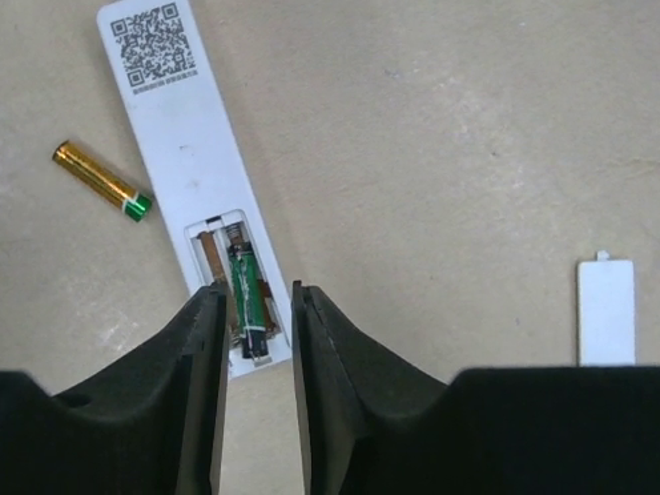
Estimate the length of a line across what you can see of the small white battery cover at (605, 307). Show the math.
Physical span ≈ 2.5 cm
Opposite edges: (577, 308), (635, 307)
Span in pixels = √((635 − 577)² + (308 − 307)²) = 58 px
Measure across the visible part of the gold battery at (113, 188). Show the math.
Physical span ≈ 4.3 cm
Opposite edges: (57, 148), (147, 212)
Span in pixels = √((147 − 57)² + (212 − 148)²) = 110 px
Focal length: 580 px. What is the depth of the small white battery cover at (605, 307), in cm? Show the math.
Distance = focal length × physical span / span in pixels = 580 × 2.5 / 58 = 25.0 cm
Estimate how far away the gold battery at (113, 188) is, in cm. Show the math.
Distance = focal length × physical span / span in pixels = 580 × 4.3 / 110 = 22.7 cm
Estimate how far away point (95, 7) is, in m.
0.23
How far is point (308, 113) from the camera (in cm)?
23.8
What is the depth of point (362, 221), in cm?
24.1
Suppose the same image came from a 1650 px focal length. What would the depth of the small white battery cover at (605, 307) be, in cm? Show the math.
Distance = focal length × physical span / span in pixels = 1650 × 2.5 / 58 = 71.1 cm
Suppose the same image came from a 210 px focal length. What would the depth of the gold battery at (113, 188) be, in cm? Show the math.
Distance = focal length × physical span / span in pixels = 210 × 4.3 / 110 = 8.2 cm
